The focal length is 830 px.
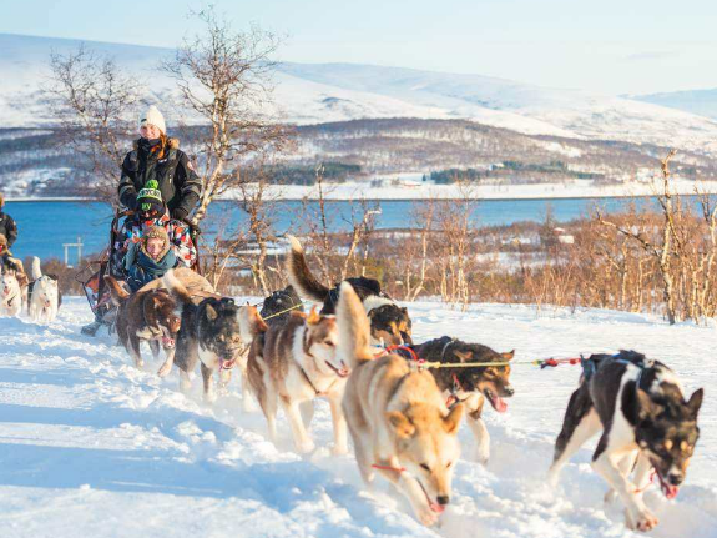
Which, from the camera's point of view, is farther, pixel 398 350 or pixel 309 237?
pixel 309 237

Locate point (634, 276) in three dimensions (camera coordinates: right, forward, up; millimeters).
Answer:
(7158, 21342, -195)

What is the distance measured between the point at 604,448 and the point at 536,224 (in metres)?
53.8

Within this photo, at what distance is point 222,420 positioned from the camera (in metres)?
5.56

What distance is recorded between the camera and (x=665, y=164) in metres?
12.8

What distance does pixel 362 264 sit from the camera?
735 inches

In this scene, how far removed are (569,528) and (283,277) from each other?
39.2 ft

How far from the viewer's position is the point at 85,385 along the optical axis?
5.92 m

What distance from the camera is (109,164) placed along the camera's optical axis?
17.7 meters

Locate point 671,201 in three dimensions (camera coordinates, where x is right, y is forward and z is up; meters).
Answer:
(5.79, 15.20, 1.25)

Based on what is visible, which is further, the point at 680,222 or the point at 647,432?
the point at 680,222

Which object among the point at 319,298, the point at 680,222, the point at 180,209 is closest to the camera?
the point at 319,298

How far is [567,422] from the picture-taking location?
12.8ft

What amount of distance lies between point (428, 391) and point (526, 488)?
1.00 meters

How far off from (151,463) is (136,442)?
1.29 ft

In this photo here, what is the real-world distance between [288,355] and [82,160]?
16835mm

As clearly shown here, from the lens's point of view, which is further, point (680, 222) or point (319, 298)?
point (680, 222)

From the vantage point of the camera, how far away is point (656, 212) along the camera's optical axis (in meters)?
19.8

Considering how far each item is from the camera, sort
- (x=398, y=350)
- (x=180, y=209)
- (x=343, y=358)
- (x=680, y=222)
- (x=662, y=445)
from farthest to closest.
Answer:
1. (x=680, y=222)
2. (x=180, y=209)
3. (x=398, y=350)
4. (x=343, y=358)
5. (x=662, y=445)

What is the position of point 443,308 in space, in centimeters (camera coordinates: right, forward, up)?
(141, 1372, -66)

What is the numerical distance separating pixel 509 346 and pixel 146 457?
5.63 m

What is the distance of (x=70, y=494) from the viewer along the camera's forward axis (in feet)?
11.8

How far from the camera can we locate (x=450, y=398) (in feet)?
15.0
